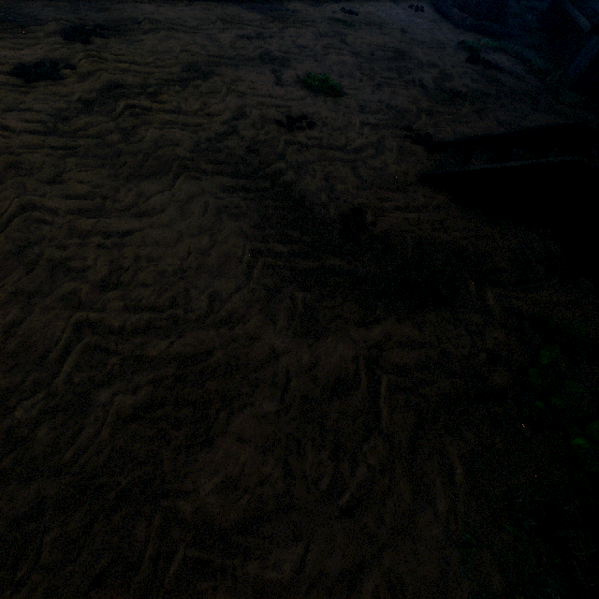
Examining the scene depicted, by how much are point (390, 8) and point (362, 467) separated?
526 inches

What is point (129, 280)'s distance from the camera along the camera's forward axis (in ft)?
7.57

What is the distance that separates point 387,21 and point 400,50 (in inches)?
111

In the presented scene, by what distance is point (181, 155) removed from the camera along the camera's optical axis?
3309 mm

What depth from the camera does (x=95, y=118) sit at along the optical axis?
11.3 feet

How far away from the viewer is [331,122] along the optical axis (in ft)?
14.0

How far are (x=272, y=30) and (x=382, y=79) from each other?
2.59 metres

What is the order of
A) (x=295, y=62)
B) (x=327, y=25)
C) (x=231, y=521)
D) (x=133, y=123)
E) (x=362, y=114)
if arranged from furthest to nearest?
(x=327, y=25)
(x=295, y=62)
(x=362, y=114)
(x=133, y=123)
(x=231, y=521)

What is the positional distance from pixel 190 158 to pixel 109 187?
90 cm

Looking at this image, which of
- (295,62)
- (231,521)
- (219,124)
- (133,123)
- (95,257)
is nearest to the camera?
(231,521)

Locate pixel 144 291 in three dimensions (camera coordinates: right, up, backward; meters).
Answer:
(-1.17, 0.06, -2.27)

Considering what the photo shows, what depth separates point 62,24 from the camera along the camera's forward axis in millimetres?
4609

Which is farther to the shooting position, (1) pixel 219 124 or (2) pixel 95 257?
(1) pixel 219 124

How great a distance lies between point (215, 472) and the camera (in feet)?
5.16

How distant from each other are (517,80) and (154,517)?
10.4 metres

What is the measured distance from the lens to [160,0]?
6070 mm

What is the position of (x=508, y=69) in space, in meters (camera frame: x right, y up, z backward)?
(5.31, 5.84, -7.61)

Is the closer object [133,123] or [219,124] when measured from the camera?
[133,123]

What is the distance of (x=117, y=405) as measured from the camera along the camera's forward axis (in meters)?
1.77

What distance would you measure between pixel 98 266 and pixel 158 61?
3978mm

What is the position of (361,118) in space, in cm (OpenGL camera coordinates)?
(93, 272, -450)

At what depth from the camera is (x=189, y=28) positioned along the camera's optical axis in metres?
5.47

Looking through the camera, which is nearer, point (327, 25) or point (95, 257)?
point (95, 257)
